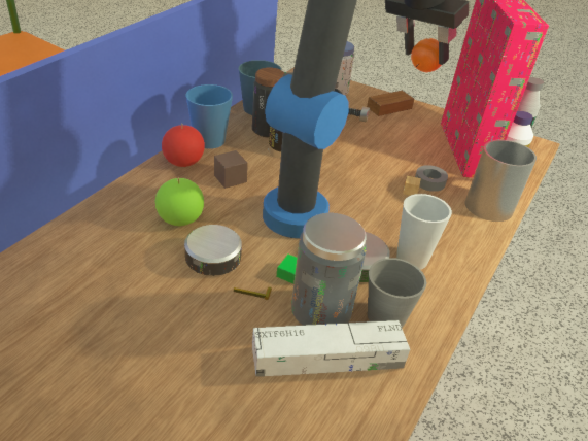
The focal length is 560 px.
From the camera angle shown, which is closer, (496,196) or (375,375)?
(375,375)

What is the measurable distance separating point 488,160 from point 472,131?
0.131m

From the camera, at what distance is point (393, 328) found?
727 millimetres

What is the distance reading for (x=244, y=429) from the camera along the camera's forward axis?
2.093 ft

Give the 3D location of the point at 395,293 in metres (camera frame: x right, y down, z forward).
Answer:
(0.139, 0.100, 0.795)

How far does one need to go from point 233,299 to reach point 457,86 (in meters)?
0.655

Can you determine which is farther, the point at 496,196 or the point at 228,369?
the point at 496,196

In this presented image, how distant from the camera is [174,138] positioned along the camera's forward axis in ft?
3.230

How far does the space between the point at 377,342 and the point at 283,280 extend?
0.589 ft

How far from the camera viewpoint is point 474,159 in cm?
105.6

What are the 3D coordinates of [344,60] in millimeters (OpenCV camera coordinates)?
(108, -348, 1238)

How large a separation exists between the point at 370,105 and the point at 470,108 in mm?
250

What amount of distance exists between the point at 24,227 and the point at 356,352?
0.617 metres

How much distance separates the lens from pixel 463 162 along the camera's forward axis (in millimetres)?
1080

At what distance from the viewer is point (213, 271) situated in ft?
2.652

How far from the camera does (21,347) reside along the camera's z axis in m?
0.688

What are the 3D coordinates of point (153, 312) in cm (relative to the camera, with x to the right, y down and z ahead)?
(-19.2, 12.6, 75.5)

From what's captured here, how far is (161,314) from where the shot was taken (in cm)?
75.4

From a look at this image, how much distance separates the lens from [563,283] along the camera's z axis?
6.093 ft

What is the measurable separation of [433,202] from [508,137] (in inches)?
11.61
